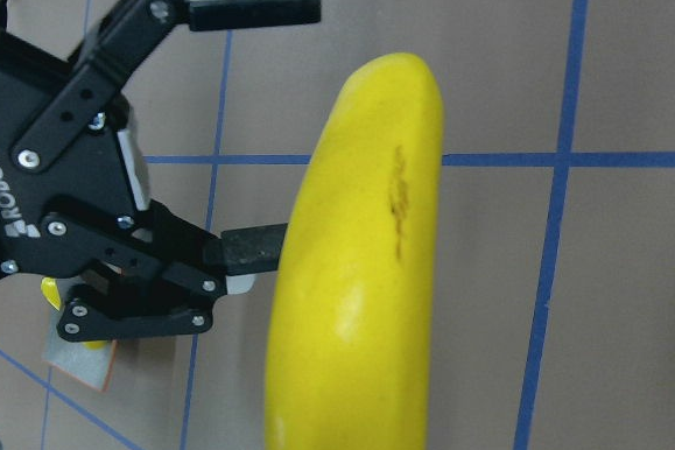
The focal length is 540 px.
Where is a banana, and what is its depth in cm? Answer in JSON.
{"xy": [346, 363], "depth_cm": 12.5}
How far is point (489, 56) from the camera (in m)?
0.424
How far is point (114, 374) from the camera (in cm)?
79.9
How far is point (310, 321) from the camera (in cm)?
12.9
